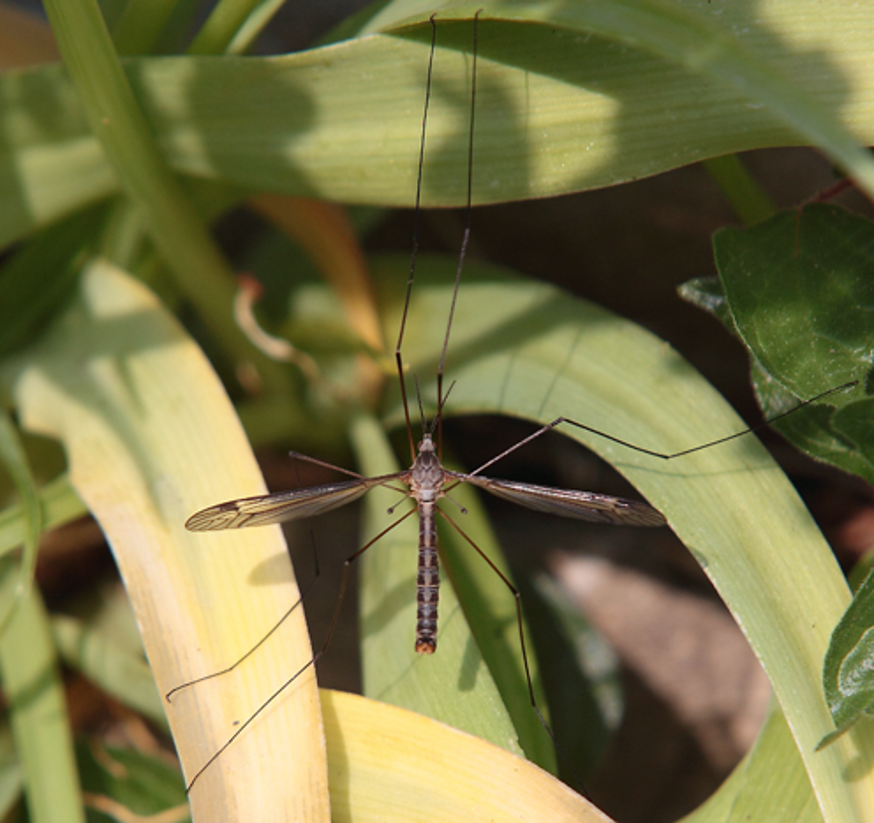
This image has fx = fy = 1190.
camera-to-crane fly seen at (432, 478) distance (millimeters)	101
the spot at (867, 36) distance to camera (millimeters)	78
camera-to-spot at (823, 704) distance (millimeters)	78
d(the spot at (411, 651), the crane fly seen at (432, 478)) (millimeters)	17
camera range to the spot at (411, 651) (millimeters)	89
3D dist the spot at (867, 36) to the spot at (823, 704) (millimeters)	44
the spot at (570, 693) depth (from camera) (millimeters)	106
